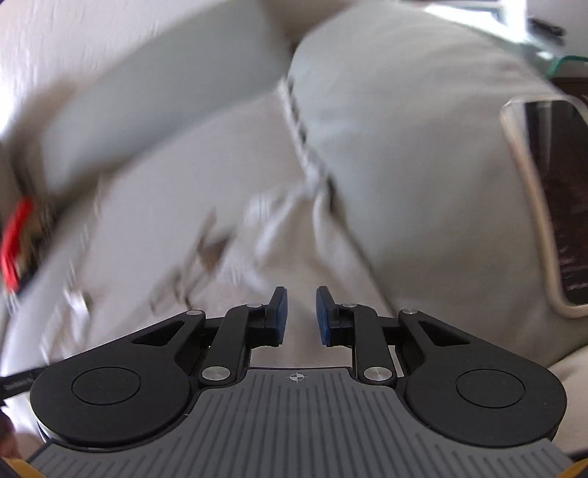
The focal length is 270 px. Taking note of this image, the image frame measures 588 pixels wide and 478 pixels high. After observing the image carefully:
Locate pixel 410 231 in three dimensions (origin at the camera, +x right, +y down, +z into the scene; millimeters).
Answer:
(76, -5, 182)

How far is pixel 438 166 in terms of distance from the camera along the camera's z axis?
7.25 inches

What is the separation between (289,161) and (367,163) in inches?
3.75

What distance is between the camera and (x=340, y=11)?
49.4 centimetres

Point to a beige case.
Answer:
(551, 206)

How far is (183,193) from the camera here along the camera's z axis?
32.3 cm

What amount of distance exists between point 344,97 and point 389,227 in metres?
0.177

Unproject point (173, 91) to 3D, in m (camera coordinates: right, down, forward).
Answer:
(-0.267, -0.307, 0.469)

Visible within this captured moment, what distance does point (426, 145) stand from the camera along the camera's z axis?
19.6 cm

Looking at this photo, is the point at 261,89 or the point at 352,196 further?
the point at 261,89

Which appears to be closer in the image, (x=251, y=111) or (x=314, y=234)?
(x=314, y=234)

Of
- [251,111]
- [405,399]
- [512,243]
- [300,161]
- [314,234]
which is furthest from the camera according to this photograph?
[251,111]

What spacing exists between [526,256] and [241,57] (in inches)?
21.65

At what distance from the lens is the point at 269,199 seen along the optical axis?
258mm

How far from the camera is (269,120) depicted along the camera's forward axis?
1.220 feet

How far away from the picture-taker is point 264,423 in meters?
0.044

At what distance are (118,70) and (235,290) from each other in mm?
601

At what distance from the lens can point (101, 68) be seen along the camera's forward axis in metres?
0.471
